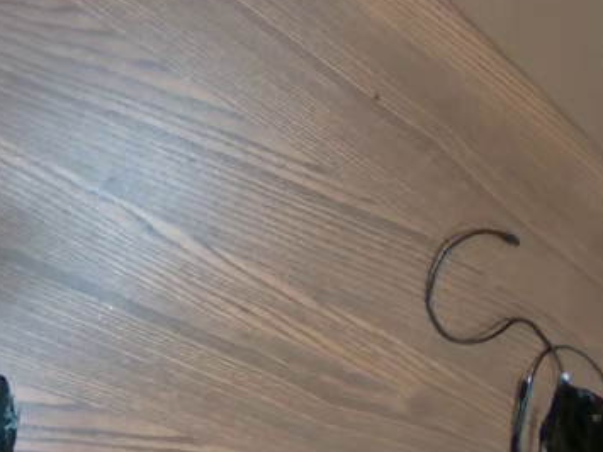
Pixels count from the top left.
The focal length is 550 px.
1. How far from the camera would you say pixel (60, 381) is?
Looks like 43.8cm.
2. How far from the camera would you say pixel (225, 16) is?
Looks like 49.5cm.
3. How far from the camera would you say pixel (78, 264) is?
Looks like 44.1cm.
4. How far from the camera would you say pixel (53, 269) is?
Looks like 43.1cm.
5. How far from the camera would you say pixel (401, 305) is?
Looks like 62.2cm.
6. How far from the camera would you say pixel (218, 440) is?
Looks like 51.3cm.
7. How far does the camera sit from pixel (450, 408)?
That's 67.1cm.
